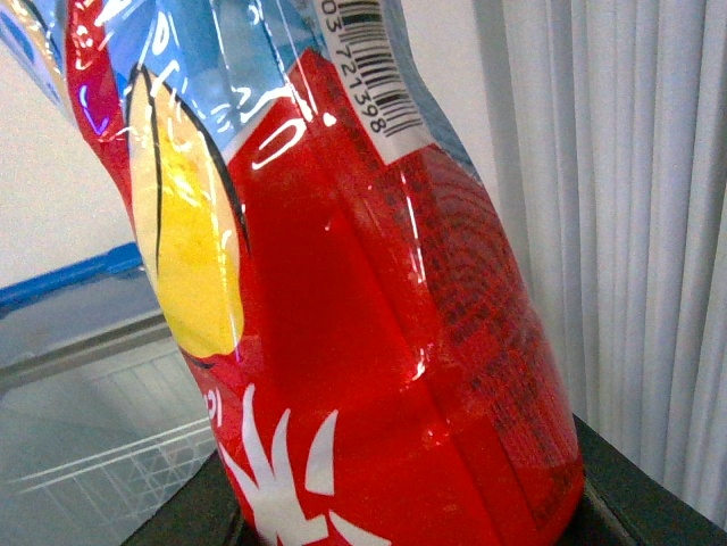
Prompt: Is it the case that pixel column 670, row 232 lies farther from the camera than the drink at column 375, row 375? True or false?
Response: True.

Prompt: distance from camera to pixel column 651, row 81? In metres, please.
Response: 0.349 m.

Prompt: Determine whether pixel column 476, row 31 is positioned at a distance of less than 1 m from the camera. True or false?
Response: True.

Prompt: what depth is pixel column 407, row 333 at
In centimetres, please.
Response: 5.9 cm.

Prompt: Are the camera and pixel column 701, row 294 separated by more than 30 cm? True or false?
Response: True.

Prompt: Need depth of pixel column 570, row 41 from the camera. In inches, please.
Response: 17.0 in.

